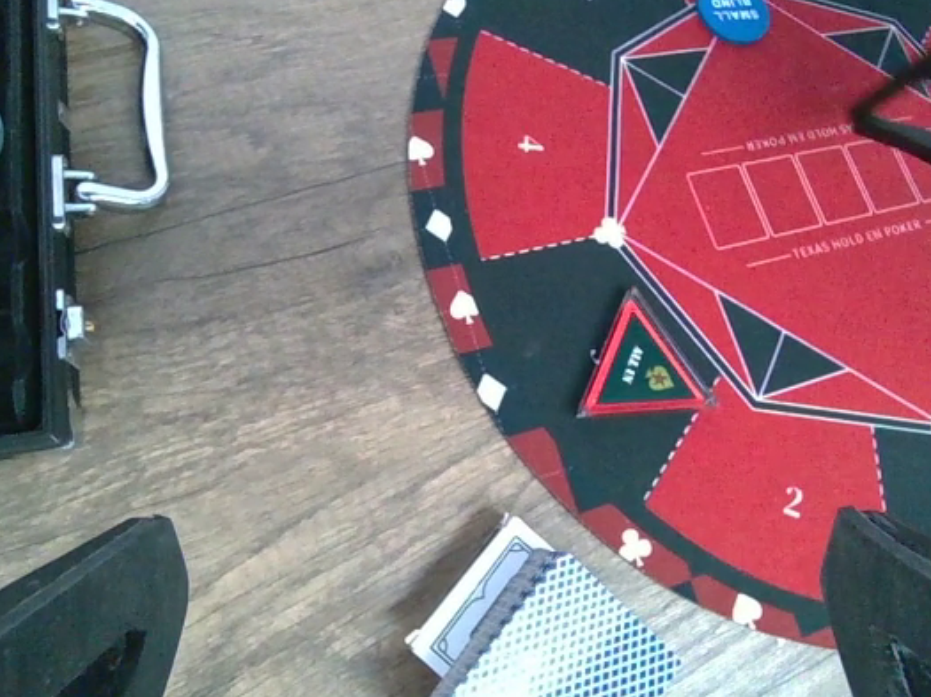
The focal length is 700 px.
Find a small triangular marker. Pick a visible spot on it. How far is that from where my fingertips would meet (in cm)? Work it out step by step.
Where the fingertips would meet: pixel (504, 555), depth ≈ 9.5 cm
Small triangular marker: pixel (644, 376), depth ≈ 33.3 cm
Ahead = object depth − fingertip depth = 33.3 − 9.5 = 23.8 cm
Right of the fingertips ≈ 6.9 cm
Down from the fingertips ≈ 0.1 cm
Distance = √(ahead² + right² + down²) = √(23.8² + 6.9² + 0.1²) = 24.8 cm
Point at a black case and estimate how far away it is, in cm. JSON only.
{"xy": [6, 323], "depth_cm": 26.0}
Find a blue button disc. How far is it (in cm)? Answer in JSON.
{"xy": [731, 7], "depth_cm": 42.5}
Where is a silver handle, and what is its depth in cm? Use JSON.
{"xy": [86, 7], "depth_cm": 30.7}
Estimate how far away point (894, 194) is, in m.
0.410
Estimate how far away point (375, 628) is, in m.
0.278
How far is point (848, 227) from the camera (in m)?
0.394
